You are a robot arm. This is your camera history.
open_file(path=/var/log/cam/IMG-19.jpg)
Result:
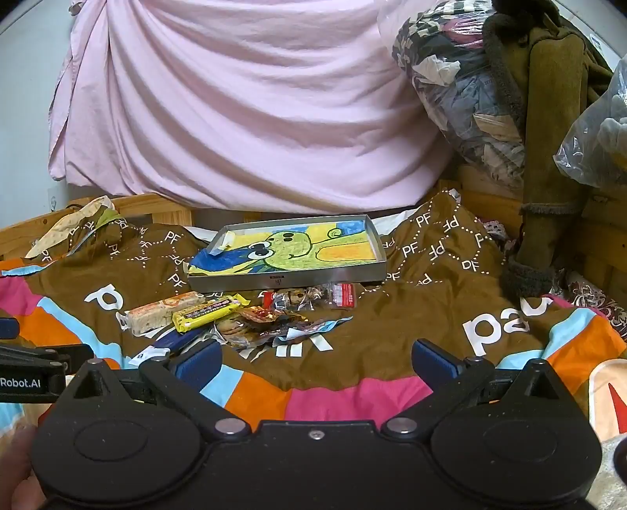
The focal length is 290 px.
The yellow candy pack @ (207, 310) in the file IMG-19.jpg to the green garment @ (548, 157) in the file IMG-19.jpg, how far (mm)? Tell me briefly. Roughly 527 mm in a straight line.
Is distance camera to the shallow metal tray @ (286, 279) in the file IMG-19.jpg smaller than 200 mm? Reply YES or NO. NO
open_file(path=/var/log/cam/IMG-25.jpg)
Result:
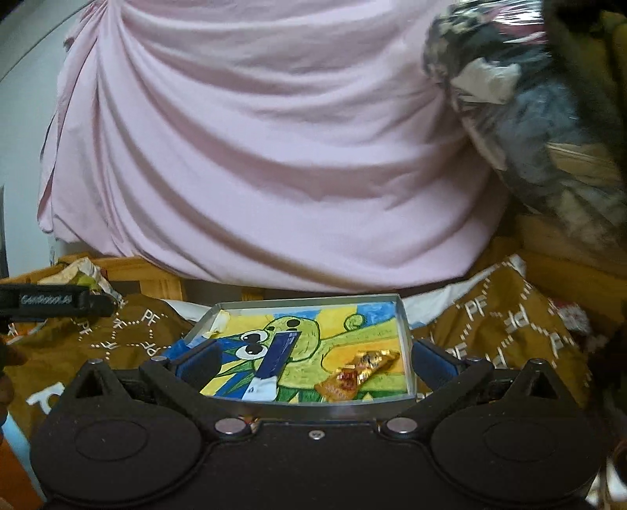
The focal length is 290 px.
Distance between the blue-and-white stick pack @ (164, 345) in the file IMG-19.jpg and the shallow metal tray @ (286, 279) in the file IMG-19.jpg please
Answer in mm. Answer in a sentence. It comes to 233 mm.
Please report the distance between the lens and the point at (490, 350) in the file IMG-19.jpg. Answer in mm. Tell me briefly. Depth: 296 mm.
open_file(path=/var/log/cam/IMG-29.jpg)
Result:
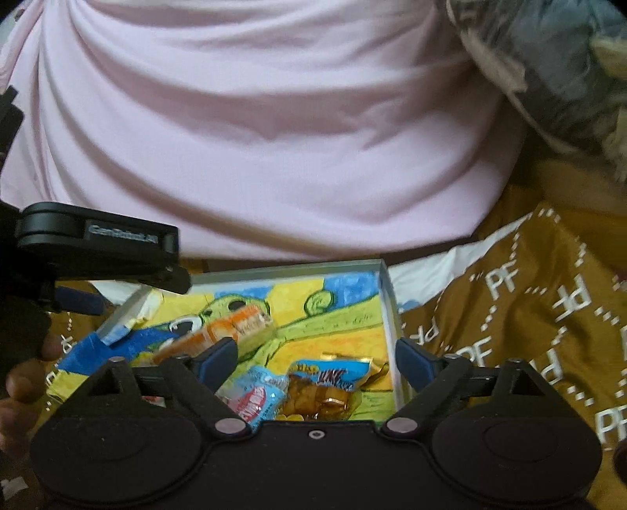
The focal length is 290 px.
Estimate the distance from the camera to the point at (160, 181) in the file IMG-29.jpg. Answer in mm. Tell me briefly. Close to 348 mm.
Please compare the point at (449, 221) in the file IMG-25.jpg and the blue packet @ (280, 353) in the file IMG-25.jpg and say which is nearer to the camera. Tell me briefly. Should be the blue packet @ (280, 353) in the file IMG-25.jpg.
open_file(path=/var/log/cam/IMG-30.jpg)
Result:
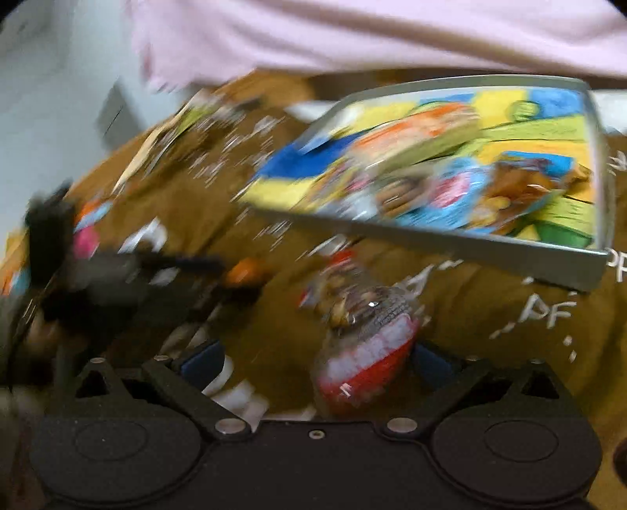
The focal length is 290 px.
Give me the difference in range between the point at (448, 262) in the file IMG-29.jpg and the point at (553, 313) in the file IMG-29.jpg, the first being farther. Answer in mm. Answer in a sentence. It's 171 mm deeper.
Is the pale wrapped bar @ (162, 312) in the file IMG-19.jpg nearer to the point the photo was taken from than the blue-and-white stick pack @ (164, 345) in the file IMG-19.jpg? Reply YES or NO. NO
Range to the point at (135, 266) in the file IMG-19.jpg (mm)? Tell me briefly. Looks like 489 mm.
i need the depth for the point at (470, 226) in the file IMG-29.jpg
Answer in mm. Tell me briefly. Close to 361 mm.
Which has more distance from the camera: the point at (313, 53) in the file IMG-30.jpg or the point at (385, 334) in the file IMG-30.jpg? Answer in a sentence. The point at (313, 53) in the file IMG-30.jpg is further away.
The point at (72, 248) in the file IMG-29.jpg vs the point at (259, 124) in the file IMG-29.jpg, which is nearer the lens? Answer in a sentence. The point at (72, 248) in the file IMG-29.jpg is in front.
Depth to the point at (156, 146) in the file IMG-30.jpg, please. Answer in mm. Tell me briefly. Approximately 471 mm.
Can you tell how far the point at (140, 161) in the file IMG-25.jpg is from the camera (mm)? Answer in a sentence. I'd estimate 532 mm.
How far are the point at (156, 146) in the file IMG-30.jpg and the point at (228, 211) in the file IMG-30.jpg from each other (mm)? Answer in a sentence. They're about 263 mm apart.
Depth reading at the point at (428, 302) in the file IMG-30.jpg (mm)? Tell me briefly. Depth: 171 mm.
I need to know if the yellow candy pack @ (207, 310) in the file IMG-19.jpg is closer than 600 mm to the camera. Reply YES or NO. YES
